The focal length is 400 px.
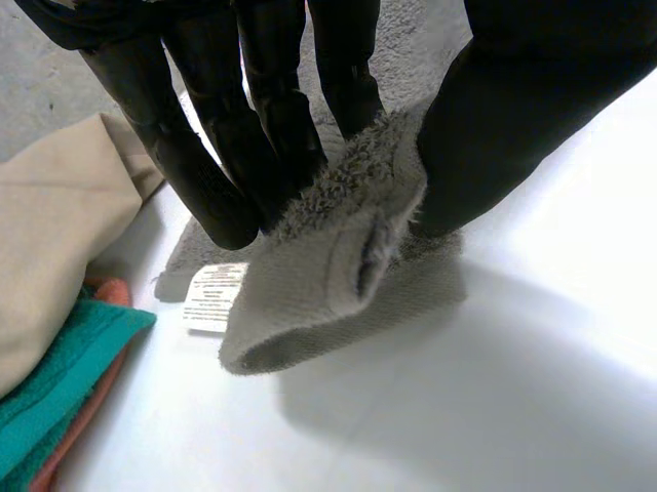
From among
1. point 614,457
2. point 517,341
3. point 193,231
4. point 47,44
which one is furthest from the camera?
point 47,44

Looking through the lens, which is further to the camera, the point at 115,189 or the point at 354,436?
the point at 115,189

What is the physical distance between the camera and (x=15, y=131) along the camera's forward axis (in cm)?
48.3

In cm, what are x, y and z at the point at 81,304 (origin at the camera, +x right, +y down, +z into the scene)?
(-15.9, 3.6, 25.6)

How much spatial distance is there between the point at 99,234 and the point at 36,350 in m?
0.083

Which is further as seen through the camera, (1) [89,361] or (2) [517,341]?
(1) [89,361]

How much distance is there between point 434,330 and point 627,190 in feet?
0.263

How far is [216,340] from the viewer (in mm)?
218

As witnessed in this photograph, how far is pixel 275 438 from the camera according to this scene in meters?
0.167

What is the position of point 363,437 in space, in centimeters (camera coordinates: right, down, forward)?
(1.2, 6.8, 14.5)

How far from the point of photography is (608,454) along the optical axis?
0.110m

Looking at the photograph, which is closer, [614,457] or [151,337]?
[614,457]

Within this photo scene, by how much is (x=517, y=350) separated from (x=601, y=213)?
0.054m

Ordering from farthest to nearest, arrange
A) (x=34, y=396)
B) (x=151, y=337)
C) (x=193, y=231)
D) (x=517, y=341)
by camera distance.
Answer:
(x=193, y=231)
(x=151, y=337)
(x=34, y=396)
(x=517, y=341)

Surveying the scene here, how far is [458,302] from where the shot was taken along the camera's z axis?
14.9cm

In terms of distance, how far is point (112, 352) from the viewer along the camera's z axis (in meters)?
0.229

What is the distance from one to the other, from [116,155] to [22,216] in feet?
0.277

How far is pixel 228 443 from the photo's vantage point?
182mm

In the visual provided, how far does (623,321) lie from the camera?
4.77 inches

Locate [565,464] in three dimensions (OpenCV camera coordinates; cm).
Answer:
(6.7, 6.1, 11.3)

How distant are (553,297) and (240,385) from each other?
14.1 cm

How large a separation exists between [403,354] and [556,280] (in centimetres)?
5.9

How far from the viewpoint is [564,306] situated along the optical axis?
0.427 feet
